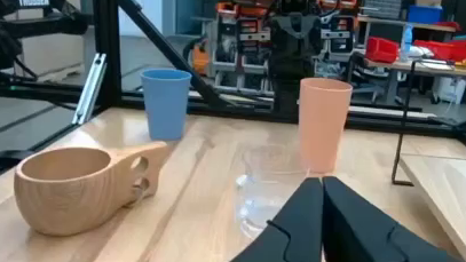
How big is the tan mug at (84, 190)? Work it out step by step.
Real size ≈ 13.9 cm
Endpoints: (15, 194), (156, 186)
Size in pixels = √((156 - 15)² + (194 - 186)²) = 141 px
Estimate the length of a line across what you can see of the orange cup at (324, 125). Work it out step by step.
Real size ≈ 6.4 cm
Endpoints: (299, 124), (343, 127)
Size in pixels = √((343 - 299)² + (127 - 124)²) = 44 px
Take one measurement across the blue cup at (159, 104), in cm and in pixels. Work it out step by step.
Real size ≈ 6.6 cm
Endpoints: (144, 104), (187, 104)
Size in pixels = 187 - 144 = 43 px
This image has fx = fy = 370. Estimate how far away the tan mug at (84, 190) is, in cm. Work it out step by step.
Distance from the camera = focal length × real size / size in pixels = 370 × 13.9 / 141 = 36.5 cm
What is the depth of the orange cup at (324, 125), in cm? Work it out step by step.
Distance from the camera = focal length × real size / size in pixels = 370 × 6.4 / 44 = 53.8 cm
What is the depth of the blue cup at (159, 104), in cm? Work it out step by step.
Distance from the camera = focal length × real size / size in pixels = 370 × 6.6 / 43 = 56.8 cm
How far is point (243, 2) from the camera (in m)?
2.358
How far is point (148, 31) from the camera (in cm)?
70.1
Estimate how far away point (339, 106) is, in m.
0.514
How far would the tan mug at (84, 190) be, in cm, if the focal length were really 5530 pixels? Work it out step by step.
Distance from the camera = focal length × real size / size in pixels = 5530 × 13.9 / 141 = 545.2 cm
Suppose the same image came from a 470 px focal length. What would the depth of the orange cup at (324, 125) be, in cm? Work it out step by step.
Distance from the camera = focal length × real size / size in pixels = 470 × 6.4 / 44 = 68.4 cm
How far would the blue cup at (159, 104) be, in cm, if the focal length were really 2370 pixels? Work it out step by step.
Distance from the camera = focal length × real size / size in pixels = 2370 × 6.6 / 43 = 363.8 cm
